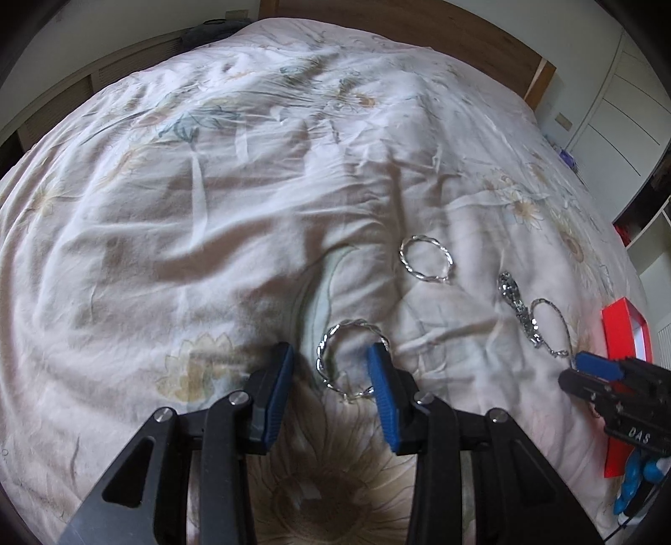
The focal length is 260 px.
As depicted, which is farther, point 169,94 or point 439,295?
point 169,94

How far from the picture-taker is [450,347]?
0.14m

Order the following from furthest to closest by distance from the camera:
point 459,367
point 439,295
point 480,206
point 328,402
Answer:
point 480,206 > point 439,295 > point 459,367 > point 328,402

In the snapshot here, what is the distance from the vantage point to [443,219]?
0.18 m

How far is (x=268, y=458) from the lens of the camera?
3.25 inches

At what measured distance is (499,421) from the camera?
62 millimetres

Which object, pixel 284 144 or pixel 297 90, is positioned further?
pixel 297 90

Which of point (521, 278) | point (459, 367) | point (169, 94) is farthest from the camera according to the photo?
point (169, 94)

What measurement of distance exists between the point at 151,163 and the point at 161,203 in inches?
1.76

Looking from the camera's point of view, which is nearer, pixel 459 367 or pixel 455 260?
pixel 459 367

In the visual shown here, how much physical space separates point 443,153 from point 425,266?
0.15 m

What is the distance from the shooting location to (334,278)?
12.7cm

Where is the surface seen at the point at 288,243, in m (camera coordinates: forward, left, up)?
(0.126, 0.022, 0.019)

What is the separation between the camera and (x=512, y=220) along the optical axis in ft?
0.70

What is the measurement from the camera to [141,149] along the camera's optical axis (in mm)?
140

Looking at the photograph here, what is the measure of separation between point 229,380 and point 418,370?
9.3 centimetres

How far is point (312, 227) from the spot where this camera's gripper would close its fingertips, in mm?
65

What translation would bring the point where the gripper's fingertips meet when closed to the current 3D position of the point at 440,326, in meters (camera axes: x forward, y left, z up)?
(0.010, -0.064, 0.009)

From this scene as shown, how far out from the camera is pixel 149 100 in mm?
243

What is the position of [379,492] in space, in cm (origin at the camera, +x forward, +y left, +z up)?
(9.1, -2.3, -10.0)

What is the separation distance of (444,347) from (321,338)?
0.241 ft

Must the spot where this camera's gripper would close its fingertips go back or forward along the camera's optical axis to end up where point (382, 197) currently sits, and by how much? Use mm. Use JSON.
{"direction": "forward", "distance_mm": 31}

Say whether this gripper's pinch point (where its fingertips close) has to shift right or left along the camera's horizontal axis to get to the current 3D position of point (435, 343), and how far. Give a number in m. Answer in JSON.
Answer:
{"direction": "right", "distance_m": 0.059}

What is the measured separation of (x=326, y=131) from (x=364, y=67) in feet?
1.57

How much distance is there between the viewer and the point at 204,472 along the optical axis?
0.04 meters

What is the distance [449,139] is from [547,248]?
188 mm

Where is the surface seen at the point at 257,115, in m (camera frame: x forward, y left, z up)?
(0.204, 0.073, 0.162)
